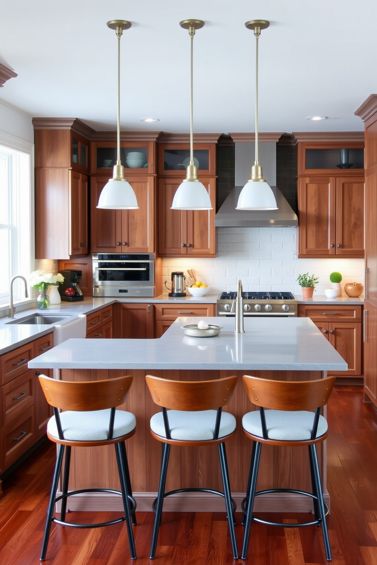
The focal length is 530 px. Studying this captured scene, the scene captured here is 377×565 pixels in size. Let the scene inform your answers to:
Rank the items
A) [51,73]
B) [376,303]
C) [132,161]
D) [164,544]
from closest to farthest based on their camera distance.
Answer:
[164,544]
[51,73]
[376,303]
[132,161]

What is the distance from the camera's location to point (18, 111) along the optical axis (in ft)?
15.8

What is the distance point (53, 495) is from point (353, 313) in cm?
388

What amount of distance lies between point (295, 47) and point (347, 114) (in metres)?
1.86

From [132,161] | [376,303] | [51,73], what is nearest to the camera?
[51,73]

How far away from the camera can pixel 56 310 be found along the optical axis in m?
4.78

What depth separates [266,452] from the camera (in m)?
2.92

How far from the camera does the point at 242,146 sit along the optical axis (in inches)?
228

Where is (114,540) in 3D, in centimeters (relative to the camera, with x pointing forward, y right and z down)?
(264, -37, 129)

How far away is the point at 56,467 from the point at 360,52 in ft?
9.99

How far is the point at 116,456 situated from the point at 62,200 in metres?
3.04

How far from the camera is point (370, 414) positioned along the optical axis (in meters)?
4.62

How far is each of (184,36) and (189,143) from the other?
2.71m

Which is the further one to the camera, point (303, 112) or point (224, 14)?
point (303, 112)

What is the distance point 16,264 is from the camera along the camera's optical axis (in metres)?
4.96

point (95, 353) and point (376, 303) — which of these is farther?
point (376, 303)

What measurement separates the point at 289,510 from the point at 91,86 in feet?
10.7

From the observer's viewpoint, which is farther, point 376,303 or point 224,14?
point 376,303

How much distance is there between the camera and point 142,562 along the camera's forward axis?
245 centimetres

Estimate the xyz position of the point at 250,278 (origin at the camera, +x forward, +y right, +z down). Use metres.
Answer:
(6.25, 0.73, -0.05)

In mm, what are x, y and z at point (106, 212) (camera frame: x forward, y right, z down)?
(5805, -893, -768)

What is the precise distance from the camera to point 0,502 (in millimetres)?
3039

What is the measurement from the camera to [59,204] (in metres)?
5.19
